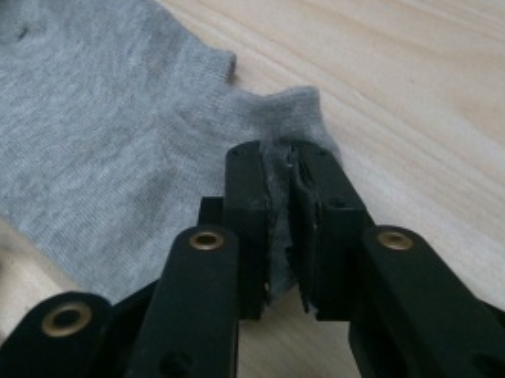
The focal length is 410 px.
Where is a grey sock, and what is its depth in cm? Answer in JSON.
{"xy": [63, 93], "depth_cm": 12.1}
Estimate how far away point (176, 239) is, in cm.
6.7
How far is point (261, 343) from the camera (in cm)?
10.0
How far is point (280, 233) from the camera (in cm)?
9.0
